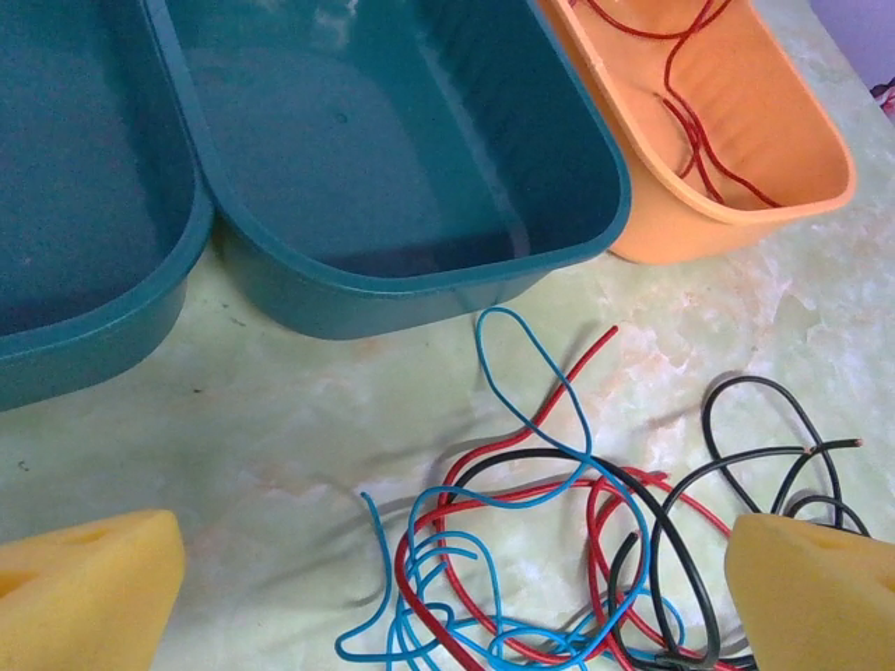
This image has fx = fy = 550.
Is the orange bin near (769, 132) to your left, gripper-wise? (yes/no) no
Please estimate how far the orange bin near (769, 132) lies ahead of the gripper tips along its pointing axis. Measured along the approach axis, the fingertips are short of the orange bin near (769, 132) by 11.4 inches.
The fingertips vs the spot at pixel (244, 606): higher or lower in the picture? The fingertips are higher in the picture.
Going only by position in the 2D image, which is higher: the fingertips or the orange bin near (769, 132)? The orange bin near (769, 132) is higher in the 2D image.
